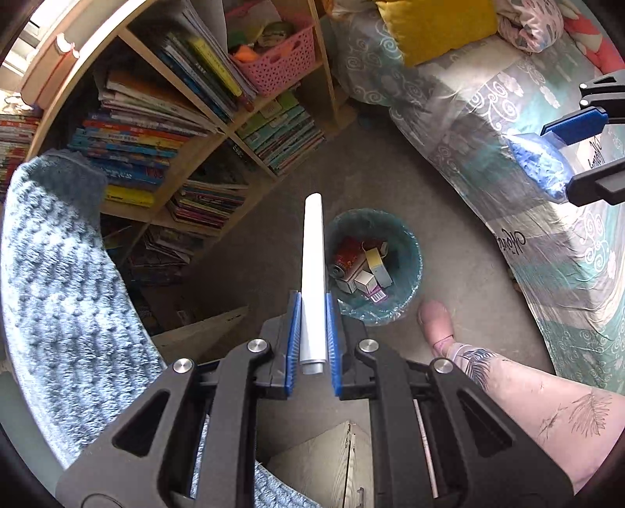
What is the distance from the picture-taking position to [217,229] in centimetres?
82.6

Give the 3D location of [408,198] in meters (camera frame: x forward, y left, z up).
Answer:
(0.764, -0.327, 0.163)

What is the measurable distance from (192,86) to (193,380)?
0.462 m

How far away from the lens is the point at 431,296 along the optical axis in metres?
0.721

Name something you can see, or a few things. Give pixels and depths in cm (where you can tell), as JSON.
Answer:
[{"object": "bed", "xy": [482, 133], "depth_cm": 36.2}, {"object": "white tube", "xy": [313, 273], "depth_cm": 12.9}, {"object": "yellow pillow", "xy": [437, 27]}, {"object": "trash bin", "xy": [374, 266], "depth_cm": 60.2}]

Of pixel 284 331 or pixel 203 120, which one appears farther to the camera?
pixel 203 120

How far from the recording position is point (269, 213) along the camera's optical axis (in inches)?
33.09

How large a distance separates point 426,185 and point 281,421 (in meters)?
1.046

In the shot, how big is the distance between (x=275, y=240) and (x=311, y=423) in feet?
2.359

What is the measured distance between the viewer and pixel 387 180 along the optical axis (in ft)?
2.561

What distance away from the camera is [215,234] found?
2.714ft

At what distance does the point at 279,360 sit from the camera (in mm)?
76

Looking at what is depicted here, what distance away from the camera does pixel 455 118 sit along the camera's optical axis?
0.394 meters

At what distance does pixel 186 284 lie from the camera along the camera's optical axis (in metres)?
0.828

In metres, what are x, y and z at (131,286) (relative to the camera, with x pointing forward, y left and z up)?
(0.584, 0.563, -0.126)

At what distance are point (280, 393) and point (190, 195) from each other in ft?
2.197

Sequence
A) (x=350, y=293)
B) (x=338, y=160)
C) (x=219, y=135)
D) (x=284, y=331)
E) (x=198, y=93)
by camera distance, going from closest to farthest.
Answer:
1. (x=284, y=331)
2. (x=198, y=93)
3. (x=219, y=135)
4. (x=350, y=293)
5. (x=338, y=160)

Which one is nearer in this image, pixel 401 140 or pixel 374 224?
pixel 374 224
